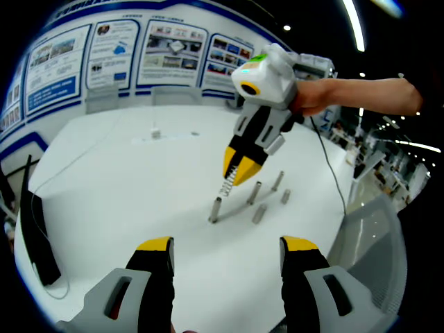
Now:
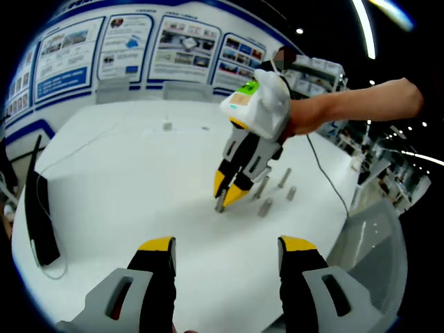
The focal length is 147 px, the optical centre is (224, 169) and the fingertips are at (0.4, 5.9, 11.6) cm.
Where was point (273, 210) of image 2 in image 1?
[267, 215]
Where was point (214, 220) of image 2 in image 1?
[208, 230]
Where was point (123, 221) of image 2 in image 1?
[119, 236]
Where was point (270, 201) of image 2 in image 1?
[264, 206]
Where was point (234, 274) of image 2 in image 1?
[232, 282]
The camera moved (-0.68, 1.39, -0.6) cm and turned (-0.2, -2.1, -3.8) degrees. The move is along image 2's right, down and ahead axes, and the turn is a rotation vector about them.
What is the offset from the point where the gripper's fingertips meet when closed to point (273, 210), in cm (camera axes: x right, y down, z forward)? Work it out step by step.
In image 1: (267, 215)
Lens distortion: small
With the camera's turn undone = (267, 215) rotated by (0.2, 2.1, 3.8) degrees = (270, 218)
Disparity in y = 218 - 210 = 8 px, too small to triangulate
Depth by eye ~ 30.2 cm
Right of the camera ~ 10.7 cm
Down from the camera ~ 8.9 cm
From the fingertips = (right, down, depth) - fingertips = (10.7, 8.9, 30.2) - (0.4, 5.9, 11.6) = (10.3, 3.0, 18.6) cm
If I closed now, would that point be between the fingertips? no
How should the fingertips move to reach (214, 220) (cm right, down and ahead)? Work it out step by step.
In image 1: (208, 230)
Lens distortion: small
With the camera's turn undone = (208, 230) rotated by (0.2, 2.1, 3.8) degrees = (209, 228)
Disparity in y = 228 - 220 = 8 px, too small to triangulate
Depth by eye ~ 24.8 cm
Right of the camera ~ -1.8 cm
Down from the camera ~ 8.9 cm
From the fingertips = (right, down, depth) - fingertips = (-1.8, 8.9, 24.8) - (0.4, 5.9, 11.6) = (-2.2, 3.0, 13.2) cm
If I closed now, would that point be between the fingertips? no
